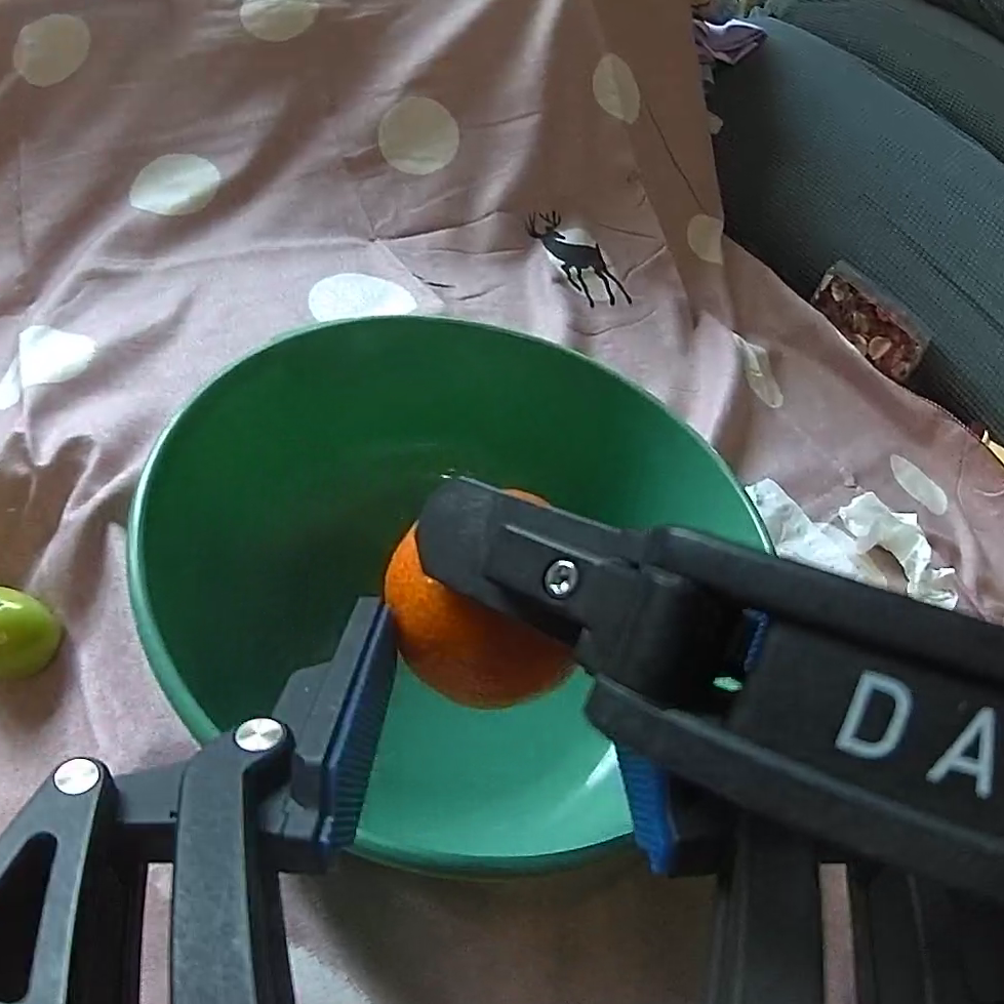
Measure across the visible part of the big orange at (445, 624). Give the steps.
Real size ≈ 3.6 cm
Opposite edges: (385, 577), (536, 696)
Size in pixels = √((536 − 385)² + (696 − 577)²) = 192 px
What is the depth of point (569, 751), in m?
0.207
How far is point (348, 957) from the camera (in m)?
0.120
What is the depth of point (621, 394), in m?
0.246
